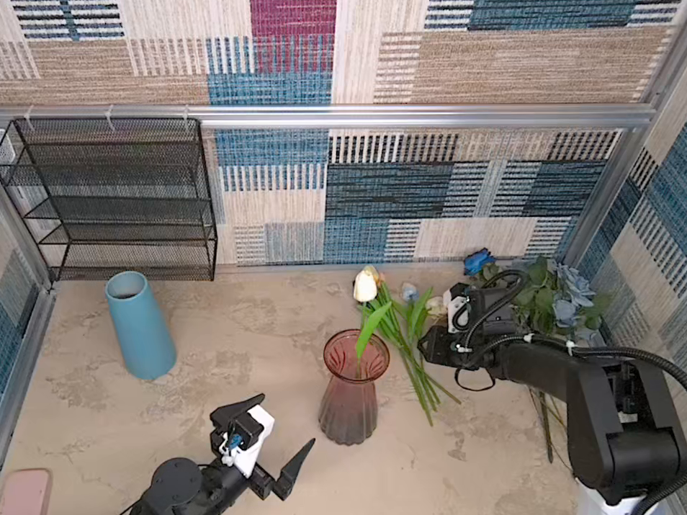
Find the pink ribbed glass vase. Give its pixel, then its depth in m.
(347, 416), 1.017 m
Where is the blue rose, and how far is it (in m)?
(473, 264), 1.190 m
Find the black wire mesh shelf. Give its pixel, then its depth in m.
(99, 199), 1.129 m
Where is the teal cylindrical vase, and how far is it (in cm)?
(145, 342), 97.4 cm
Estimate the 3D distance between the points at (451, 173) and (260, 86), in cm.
42.8
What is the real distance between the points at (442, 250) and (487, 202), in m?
0.152
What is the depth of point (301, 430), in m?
1.001
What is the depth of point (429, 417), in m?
0.997
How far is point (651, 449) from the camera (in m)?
0.544
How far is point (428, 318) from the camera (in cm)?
114.6
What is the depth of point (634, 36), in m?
0.903
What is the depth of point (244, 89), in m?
0.960
